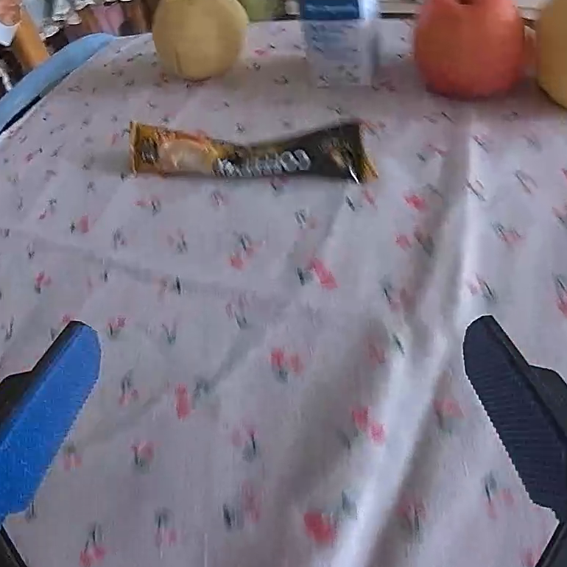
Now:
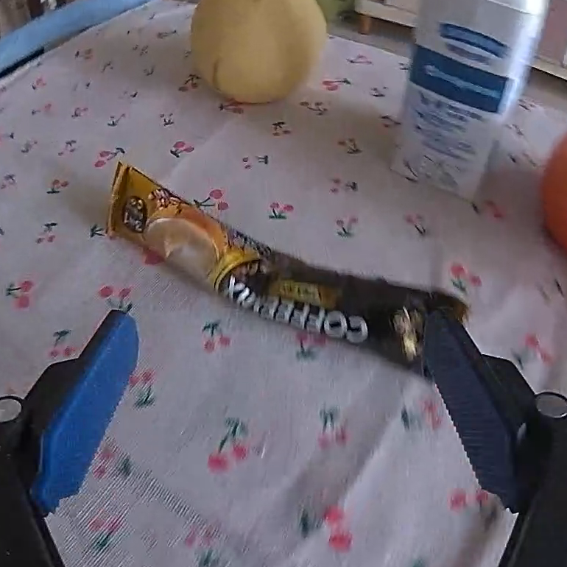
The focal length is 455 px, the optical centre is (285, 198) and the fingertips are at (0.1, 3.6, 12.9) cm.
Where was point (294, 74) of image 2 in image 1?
[232, 48]
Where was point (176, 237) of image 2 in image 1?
[179, 151]
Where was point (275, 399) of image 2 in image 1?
[264, 218]
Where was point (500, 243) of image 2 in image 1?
[395, 102]
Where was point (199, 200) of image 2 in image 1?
[188, 132]
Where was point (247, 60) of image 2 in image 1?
[198, 48]
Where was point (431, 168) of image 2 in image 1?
[336, 73]
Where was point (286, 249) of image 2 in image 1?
[250, 142]
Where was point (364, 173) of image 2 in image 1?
[294, 92]
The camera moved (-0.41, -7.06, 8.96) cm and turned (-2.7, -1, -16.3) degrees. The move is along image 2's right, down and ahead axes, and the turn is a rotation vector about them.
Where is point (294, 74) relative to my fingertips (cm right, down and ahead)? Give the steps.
Match in image 1: (232, 48)
Lens distortion: too large to triangulate
Estimated depth ≈ 23.6 cm
Right of the camera ≈ 0.5 cm
Down from the camera ≈ -6.6 cm
Offset = (right, down, depth) - fingertips = (0.5, -6.6, 23.6) - (0.1, 3.6, 12.9) = (0.4, -10.2, 10.7) cm
Between the fingers? no
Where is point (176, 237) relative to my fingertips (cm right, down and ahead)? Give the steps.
Match in image 1: (179, 151)
Lens distortion: small
Without the rotation = (179, 151) rotated by (2.7, 1, 16.3) degrees = (207, 103)
Parallax in y = 103 - 237 = -134 px
Pixels from centre = 103 - 198 = -95 px
Depth = (focal length · move down - pixels from centre · move ahead) / parallax = (455 · (-7.06) - (-95) · 8.96) / (-134) = (-3212.3 - (-851.2)) / (-134) = -2361.1 / (-134) = 17.6 cm
Right of the camera = (x - centre x) · depth / focal length = (176 - 285) · 17.6 / 455 = -4.2 cm
Down from the camera = (y - centre y) · depth / focal length = (237 - 198) · 17.6 / 455 = 1.5 cm
Offset = (right, down, depth) - fingertips = (-4.2, 1.5, 17.6) - (0.1, 3.6, 12.9) = (-4.3, -2.1, 4.7) cm
Between the fingers? no
